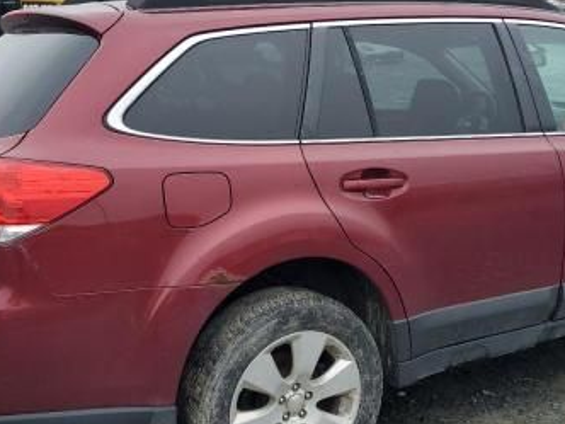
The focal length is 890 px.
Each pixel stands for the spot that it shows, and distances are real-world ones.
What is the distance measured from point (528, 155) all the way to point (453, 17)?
0.63 m

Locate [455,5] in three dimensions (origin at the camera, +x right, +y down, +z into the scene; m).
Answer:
(0.70, -0.84, 3.57)

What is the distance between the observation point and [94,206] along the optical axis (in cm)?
263

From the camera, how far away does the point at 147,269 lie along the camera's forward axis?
8.85ft

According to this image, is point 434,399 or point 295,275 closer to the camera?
point 295,275

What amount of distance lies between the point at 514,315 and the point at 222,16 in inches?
63.2

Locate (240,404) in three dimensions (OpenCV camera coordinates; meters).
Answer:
(-0.14, 0.63, 2.95)

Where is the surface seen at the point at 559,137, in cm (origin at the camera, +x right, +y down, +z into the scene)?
(112, -31, 353)

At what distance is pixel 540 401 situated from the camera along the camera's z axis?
3769 millimetres

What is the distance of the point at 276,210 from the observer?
2859 mm

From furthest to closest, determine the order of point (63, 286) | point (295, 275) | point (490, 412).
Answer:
point (490, 412)
point (295, 275)
point (63, 286)

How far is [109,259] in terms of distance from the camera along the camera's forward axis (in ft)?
8.69

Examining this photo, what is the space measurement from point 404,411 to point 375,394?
25.7 inches

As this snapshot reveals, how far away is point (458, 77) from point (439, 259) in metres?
0.76

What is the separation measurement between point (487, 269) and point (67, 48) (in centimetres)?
170

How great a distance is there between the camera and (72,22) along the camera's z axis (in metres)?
3.00

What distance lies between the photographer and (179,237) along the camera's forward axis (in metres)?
2.73

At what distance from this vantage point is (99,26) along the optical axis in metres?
2.92

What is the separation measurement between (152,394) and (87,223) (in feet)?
1.89

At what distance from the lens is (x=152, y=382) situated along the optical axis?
277cm

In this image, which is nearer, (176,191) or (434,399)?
(176,191)

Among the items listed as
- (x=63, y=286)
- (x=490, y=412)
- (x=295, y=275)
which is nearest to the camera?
(x=63, y=286)

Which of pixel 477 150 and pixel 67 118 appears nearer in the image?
pixel 67 118
